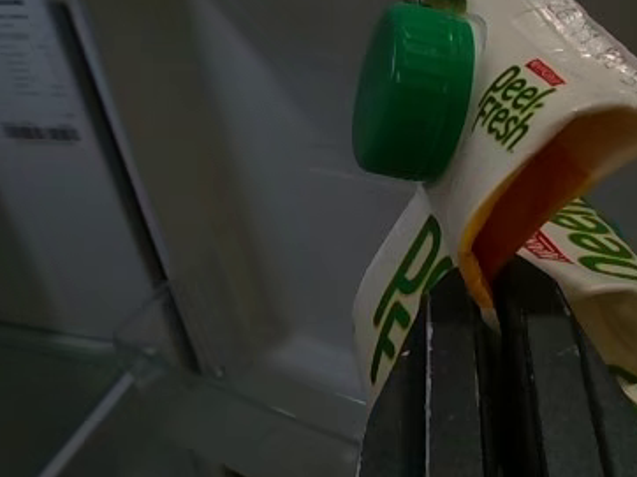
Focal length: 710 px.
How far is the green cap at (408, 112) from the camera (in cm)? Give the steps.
Physical span ≈ 2.5 cm
Endpoints: (396, 178), (430, 7)
Span in pixels = √((430 - 396)² + (178 - 7)²) = 174 px
Distance from the camera = focal length × physical span / span in pixels = 710 × 2.5 / 174 = 10.2 cm
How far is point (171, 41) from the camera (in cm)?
40.1
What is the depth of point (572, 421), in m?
0.072
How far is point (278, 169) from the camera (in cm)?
42.4
